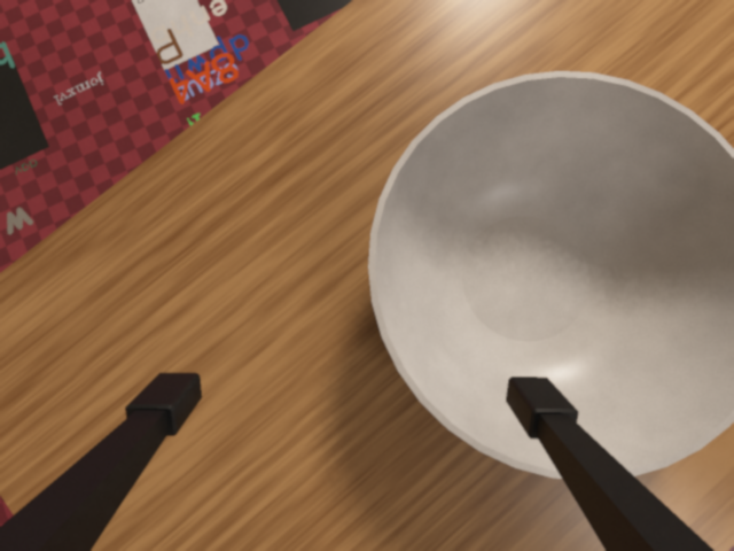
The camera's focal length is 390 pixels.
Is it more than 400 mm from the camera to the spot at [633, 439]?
no
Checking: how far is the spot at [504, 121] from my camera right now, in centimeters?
roughly 20 cm
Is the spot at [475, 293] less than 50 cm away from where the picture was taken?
yes
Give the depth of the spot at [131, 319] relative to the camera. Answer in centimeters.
roughly 24 cm
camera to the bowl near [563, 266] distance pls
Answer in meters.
roughly 0.23 m
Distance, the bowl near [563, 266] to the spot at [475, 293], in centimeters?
roughly 5 cm
